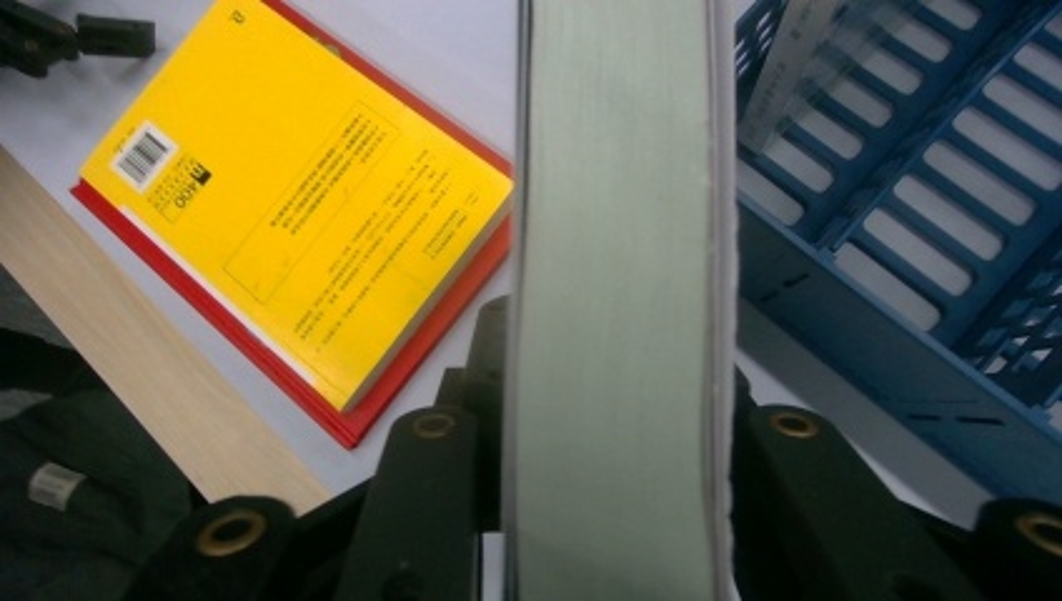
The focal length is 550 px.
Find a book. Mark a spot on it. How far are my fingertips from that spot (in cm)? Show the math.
Where the fingertips would meet: at (573, 332), depth ≈ 11.2 cm
Book: at (296, 191), depth ≈ 29.4 cm
Ahead = object depth - fingertip depth = 29.4 - 11.2 = 18.2 cm
Right of the fingertips ≈ -13.5 cm
Down from the fingertips ≈ -6.6 cm
Straight-line distance = sqrt(ahead^2 + right^2 + down^2) = sqrt(18.2^2 + (-13.5)^2 + (-6.6)^2) = 23.6 cm
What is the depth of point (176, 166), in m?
0.307
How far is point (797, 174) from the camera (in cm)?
28.7
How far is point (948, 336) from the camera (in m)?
0.262
